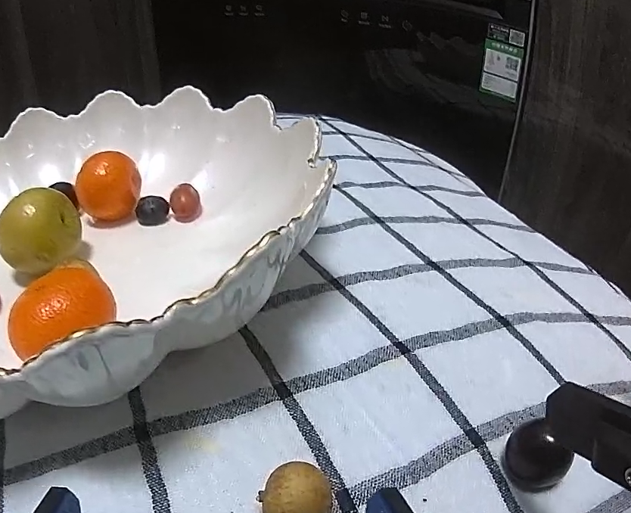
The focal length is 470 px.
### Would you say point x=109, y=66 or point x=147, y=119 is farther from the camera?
point x=109, y=66

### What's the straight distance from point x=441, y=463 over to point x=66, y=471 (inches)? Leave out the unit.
6

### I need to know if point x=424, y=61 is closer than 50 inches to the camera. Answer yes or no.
yes

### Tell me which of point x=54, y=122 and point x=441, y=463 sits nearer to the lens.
point x=441, y=463

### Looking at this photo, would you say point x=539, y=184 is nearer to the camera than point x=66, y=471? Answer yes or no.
no

